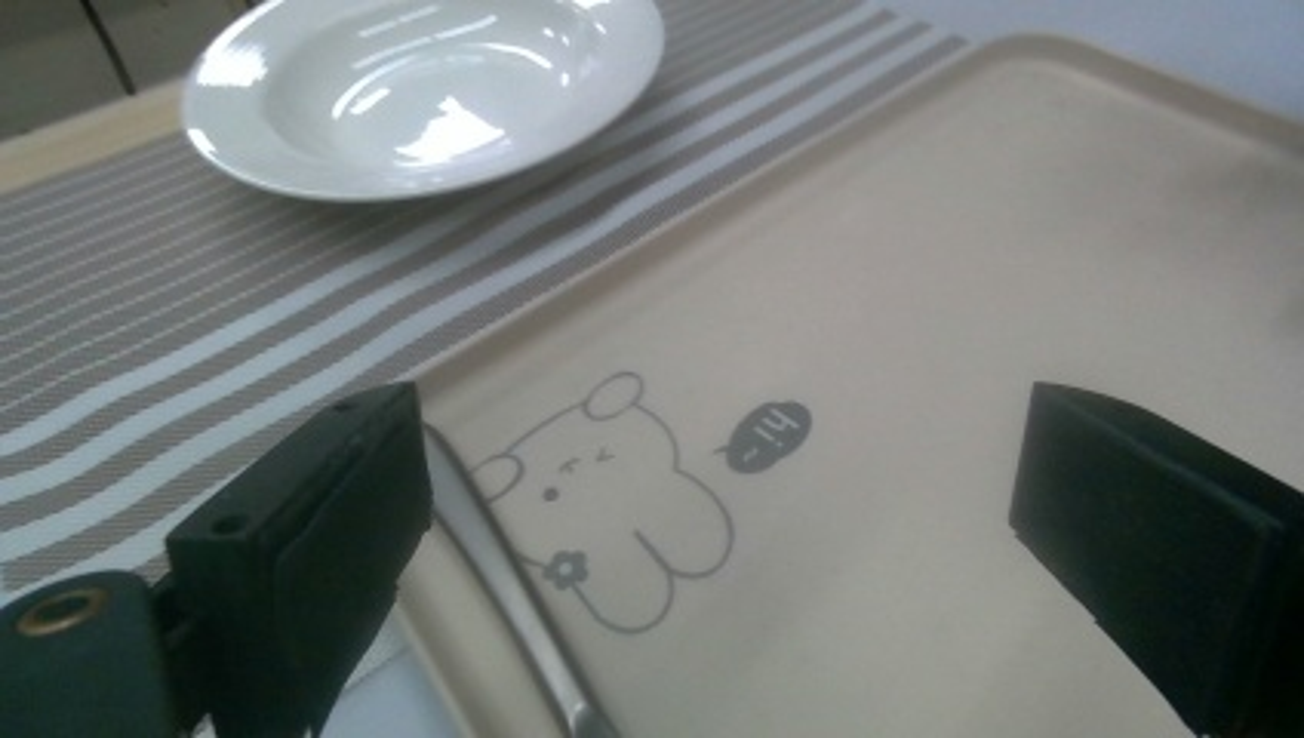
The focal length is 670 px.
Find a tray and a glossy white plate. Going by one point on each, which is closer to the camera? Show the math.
Tray: at (736, 422), depth ≈ 20.9 cm
Glossy white plate: at (373, 99), depth ≈ 32.1 cm
Comparison: 20.9 < 32.1
Closer: tray
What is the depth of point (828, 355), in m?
0.224
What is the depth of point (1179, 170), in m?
0.274
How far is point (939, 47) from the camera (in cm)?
34.1
